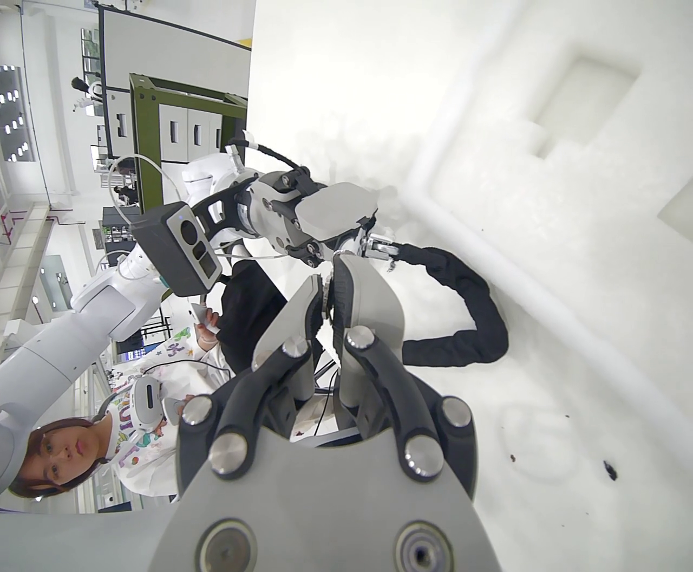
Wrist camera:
> Identify whichever of point x=147, y=45 and point x=191, y=13 lies farther from the camera.
Point x=191, y=13
> i need the depth for point x=73, y=104
(Unit: millimetres)
4065 mm
> How far back from the lens is point x=162, y=103 (millimetres)?
620 mm
